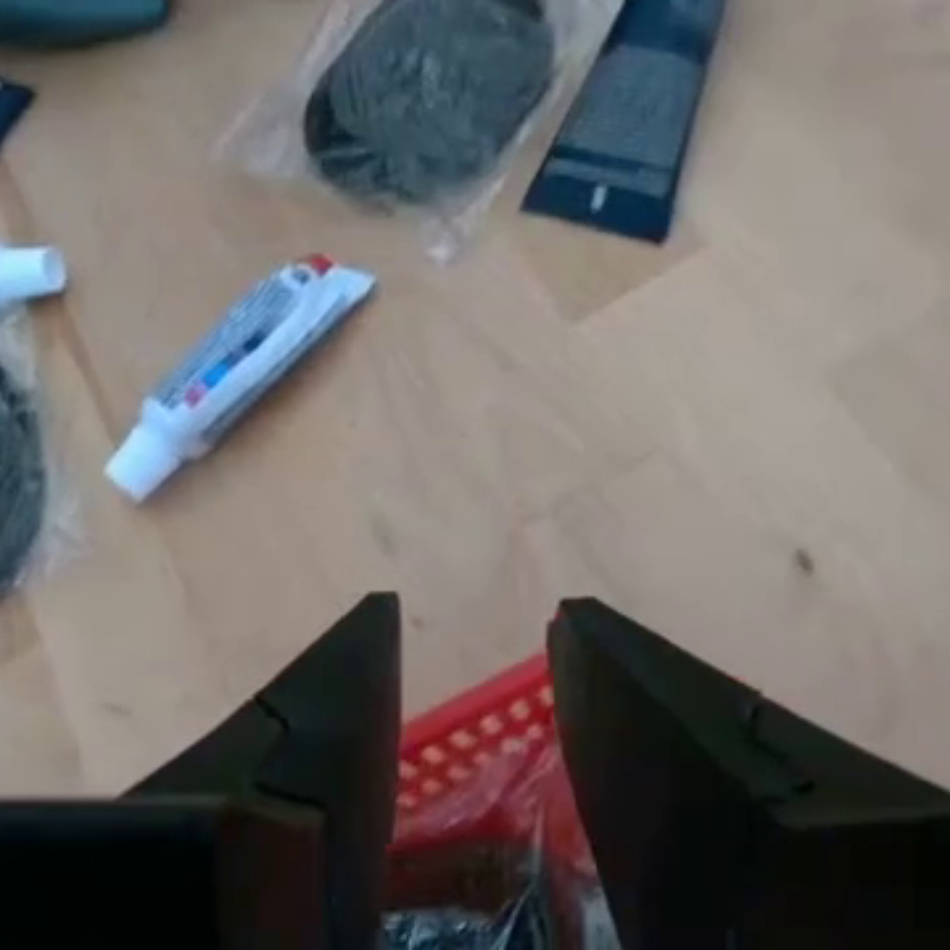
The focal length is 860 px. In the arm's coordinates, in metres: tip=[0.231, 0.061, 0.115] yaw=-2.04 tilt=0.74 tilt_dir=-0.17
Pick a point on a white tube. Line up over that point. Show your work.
White tube: at (307, 299)
Going straight down, the gripper lands at: (534, 690)
Offset right in the image ≈ -0.068 m
Offset up in the image ≈ 0.124 m
Image right, in the arm's axes = (cos(yaw), sin(yaw)) = (cos(-2.04), sin(-2.04)) = (-0.452, -0.892)
Image up, in the arm's axes = (-sin(yaw), cos(yaw)) = (0.892, -0.452)
Move = offset right * image right + offset up * image up = -0.068 * (-0.452, -0.892) + 0.124 * (0.892, -0.452) = (0.141, 0.005) m
Target = tip + move = (0.231, 0.061) + (0.141, 0.005) = (0.372, 0.066) m
Length of the move = sqrt(0.141^2 + 0.005^2) = 0.141 m
Lined up before moving (within 0.02 m)? 0.141 >= 0.02, so no
